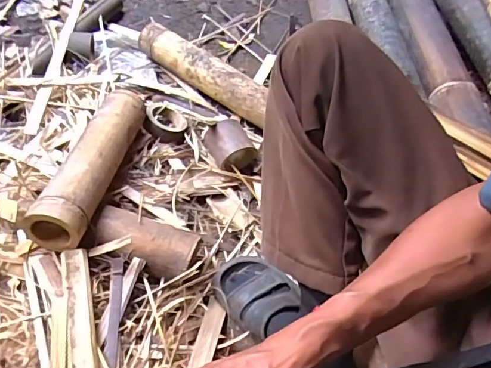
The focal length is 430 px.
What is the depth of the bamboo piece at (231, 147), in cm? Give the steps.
Edge pixels: (215, 123), (249, 174)
True size: about 11.3 cm
Apparent size = sqrt((249 - 215)^2 + (174 - 123)^2) = 61 px
Distance = focal length * true size / apparent size = 430 * 11.3 / 61 = 79.7 cm
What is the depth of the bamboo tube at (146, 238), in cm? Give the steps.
Edge pixels: (92, 226), (192, 260)
True size: about 16.5 cm
Apparent size = sqrt((192 - 92)^2 + (260 - 226)^2) = 106 px
Distance = focal length * true size / apparent size = 430 * 16.5 / 106 = 66.9 cm
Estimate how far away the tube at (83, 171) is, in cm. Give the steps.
Edge pixels: (126, 90), (42, 248)
True size: about 28.6 cm
Apparent size = sqrt((126 - 42)^2 + (248 - 90)^2) = 179 px
Distance = focal length * true size / apparent size = 430 * 28.6 / 179 = 68.7 cm
